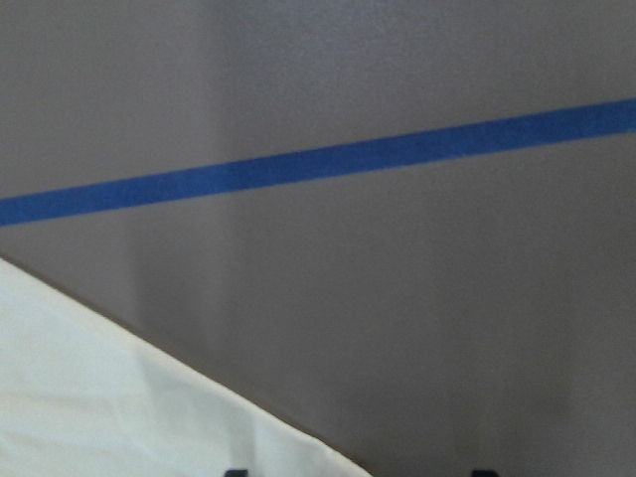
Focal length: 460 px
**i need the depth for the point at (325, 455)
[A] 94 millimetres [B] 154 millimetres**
[B] 154 millimetres

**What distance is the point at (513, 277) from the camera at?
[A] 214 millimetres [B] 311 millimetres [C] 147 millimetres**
[C] 147 millimetres

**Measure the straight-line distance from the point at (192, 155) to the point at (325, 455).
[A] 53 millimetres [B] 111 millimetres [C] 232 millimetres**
[B] 111 millimetres

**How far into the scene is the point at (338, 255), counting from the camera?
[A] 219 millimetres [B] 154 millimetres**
[B] 154 millimetres

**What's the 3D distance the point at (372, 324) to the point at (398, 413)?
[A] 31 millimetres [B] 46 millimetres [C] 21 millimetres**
[A] 31 millimetres

